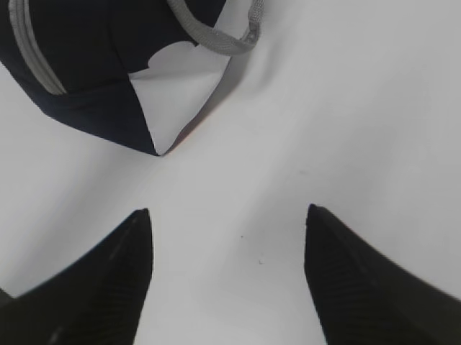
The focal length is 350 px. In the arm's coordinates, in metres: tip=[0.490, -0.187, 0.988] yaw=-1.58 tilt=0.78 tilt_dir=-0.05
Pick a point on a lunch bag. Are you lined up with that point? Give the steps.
Lunch bag: pixel (86, 71)
Where the gripper would land, going straight down: (215, 268)
Offset right in the picture ≈ -0.095 m
Offset up in the picture ≈ 0.130 m
Picture right, in the arm's axes = (cos(yaw), sin(yaw)) = (cos(-1.58), sin(-1.58)) = (-0.009, -1.000)
Picture up, in the arm's axes = (-sin(yaw), cos(yaw)) = (1.000, -0.009)
Move = offset right × picture right + offset up × picture up = -0.095 × (-0.009, -1.000) + 0.130 × (1.000, -0.009) = (0.131, 0.094) m
New position = tip + move = (0.490, -0.187) + (0.131, 0.094) = (0.621, -0.093) m
Length of the move = √(0.131² + 0.094²) = 0.161 m
Lined up (within 0.02 m)? 0.161 ≥ 0.02, so no
